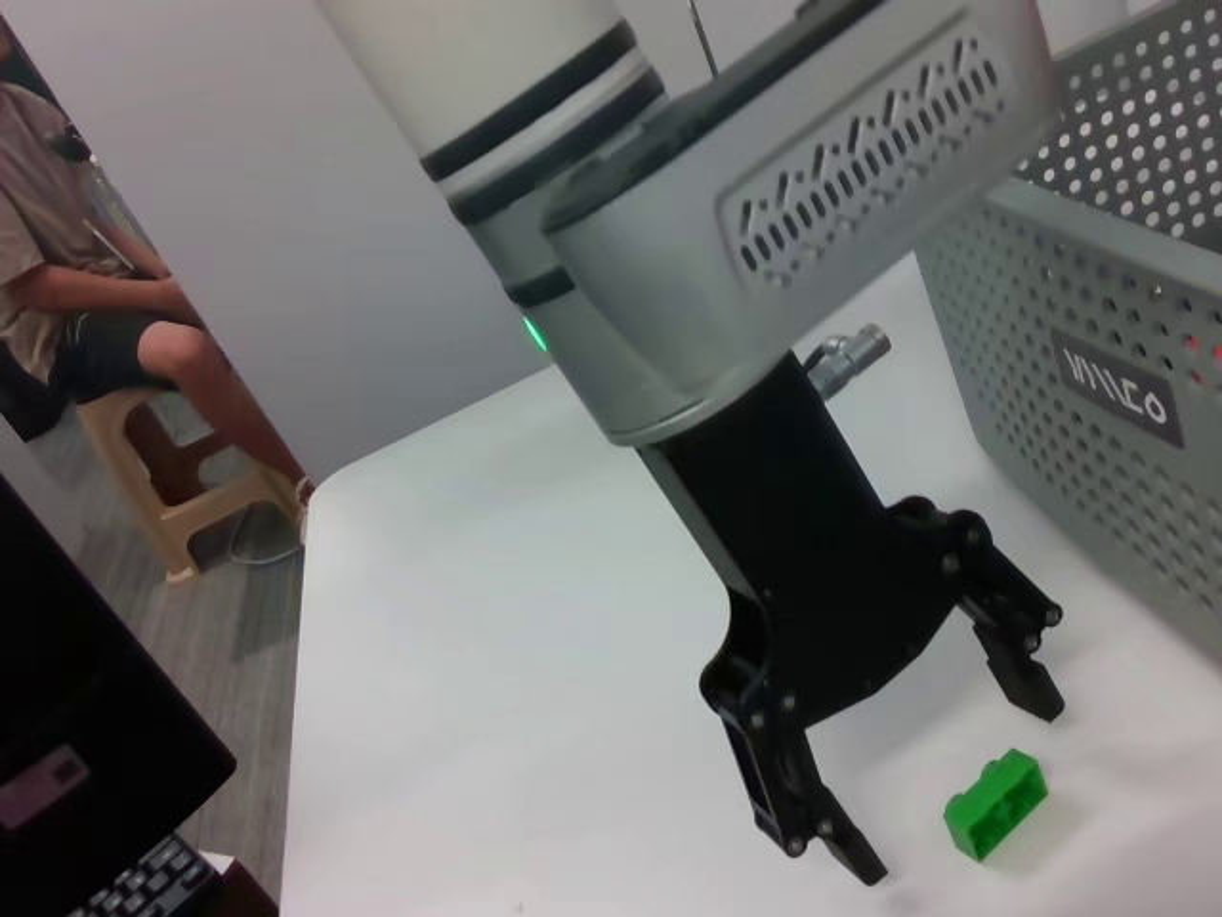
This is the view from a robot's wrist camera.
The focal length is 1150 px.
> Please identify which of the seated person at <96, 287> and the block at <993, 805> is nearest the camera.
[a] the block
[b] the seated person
[a]
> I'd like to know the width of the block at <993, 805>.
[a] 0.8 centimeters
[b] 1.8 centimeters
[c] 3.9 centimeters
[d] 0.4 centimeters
[b]
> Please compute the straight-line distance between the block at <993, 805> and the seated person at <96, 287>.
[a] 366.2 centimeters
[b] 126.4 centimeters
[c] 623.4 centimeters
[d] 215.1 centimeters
[d]
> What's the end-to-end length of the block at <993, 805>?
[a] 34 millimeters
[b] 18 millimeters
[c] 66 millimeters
[a]
